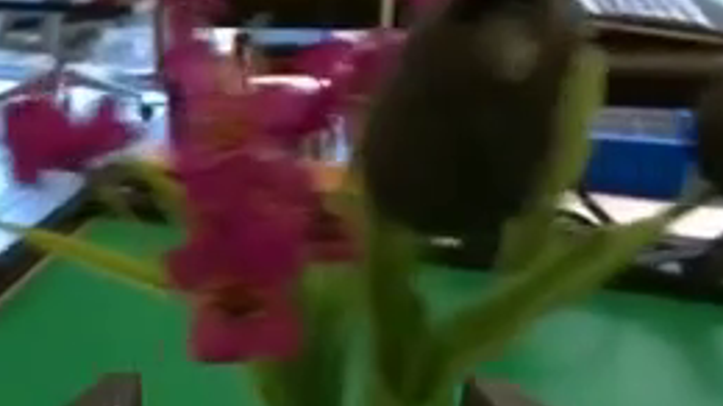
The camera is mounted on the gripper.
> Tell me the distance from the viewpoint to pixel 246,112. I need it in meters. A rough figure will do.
Roughly 0.19 m
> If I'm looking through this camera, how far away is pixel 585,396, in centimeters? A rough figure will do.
Roughly 60 cm
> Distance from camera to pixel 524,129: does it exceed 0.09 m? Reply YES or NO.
YES
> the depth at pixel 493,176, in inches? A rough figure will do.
Roughly 6 in
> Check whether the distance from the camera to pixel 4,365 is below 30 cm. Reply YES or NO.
NO
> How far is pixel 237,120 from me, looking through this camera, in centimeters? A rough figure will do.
Roughly 19 cm
